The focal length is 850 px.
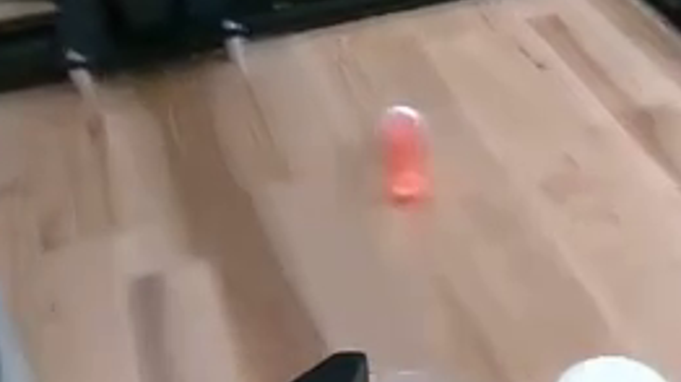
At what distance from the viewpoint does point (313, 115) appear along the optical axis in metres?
0.571

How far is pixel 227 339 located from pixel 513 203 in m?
0.176

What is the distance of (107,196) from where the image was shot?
52.7cm

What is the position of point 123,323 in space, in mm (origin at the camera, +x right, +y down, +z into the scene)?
(-107, 67, 444)

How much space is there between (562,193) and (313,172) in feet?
0.497

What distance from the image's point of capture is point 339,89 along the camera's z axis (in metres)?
0.590

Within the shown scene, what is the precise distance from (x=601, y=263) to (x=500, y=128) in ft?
0.440

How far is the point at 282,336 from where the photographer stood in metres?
0.424

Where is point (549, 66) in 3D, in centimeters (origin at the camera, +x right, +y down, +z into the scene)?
(14.9, -8.9, 58.7)

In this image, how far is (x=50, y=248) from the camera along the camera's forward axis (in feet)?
1.625

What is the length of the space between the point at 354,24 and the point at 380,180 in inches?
7.57

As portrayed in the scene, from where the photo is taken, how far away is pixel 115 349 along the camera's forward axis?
0.431 m

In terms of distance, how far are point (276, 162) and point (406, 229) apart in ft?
0.345

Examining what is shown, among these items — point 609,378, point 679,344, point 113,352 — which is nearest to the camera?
point 609,378

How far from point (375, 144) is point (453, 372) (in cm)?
18.8

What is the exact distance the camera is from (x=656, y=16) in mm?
626

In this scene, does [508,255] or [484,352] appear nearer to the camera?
[484,352]

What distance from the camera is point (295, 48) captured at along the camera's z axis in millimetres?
639

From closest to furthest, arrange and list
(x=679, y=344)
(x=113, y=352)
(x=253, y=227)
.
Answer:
(x=679, y=344) < (x=113, y=352) < (x=253, y=227)

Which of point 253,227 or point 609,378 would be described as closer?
point 609,378

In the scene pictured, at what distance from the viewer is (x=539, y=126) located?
0.534 m

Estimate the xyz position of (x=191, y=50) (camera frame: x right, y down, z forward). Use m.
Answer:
(-0.104, -0.100, 0.638)
